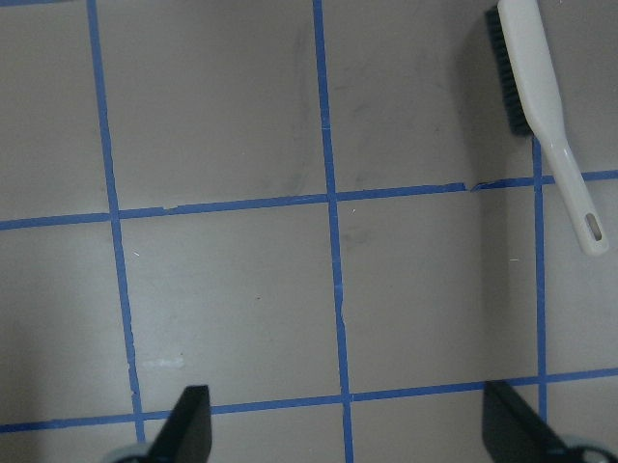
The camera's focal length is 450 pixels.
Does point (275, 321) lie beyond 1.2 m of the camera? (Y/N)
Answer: N.
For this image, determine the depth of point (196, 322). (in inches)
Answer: 20.2 in.
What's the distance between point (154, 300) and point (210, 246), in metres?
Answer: 0.089 m.
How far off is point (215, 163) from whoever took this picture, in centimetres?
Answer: 49.6 cm.
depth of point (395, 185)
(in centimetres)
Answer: 50.6 cm.
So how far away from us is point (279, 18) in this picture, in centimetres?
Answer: 48.2 cm.
